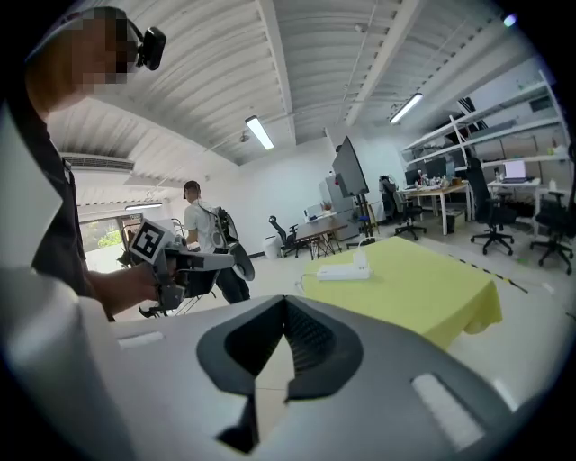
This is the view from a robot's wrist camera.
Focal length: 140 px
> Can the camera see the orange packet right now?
Nope.
> What depth does the camera see the surface at column 208, row 120 at?
1.67m.
